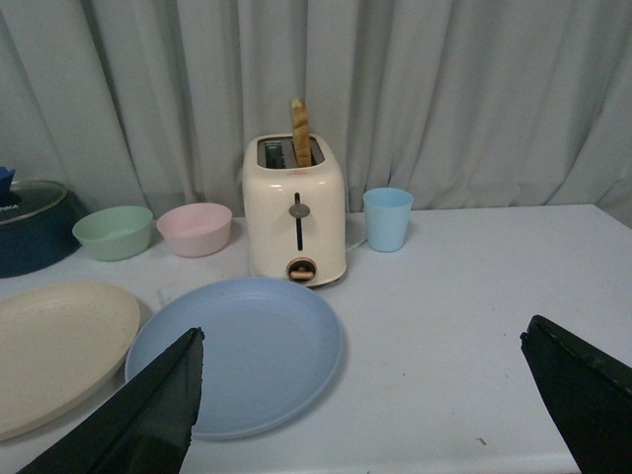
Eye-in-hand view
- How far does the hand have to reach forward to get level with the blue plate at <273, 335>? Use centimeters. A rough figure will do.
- Roughly 28 cm
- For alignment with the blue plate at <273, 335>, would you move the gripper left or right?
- Left
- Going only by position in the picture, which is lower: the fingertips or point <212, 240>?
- The fingertips
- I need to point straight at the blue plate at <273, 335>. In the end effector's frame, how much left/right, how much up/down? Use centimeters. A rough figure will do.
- 6 cm left / 26 cm down
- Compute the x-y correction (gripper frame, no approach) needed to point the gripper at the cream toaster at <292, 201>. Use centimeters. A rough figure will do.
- 4 cm left / 12 cm down
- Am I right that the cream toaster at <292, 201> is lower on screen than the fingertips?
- No
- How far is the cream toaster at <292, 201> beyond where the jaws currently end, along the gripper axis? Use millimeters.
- Roughly 355 mm
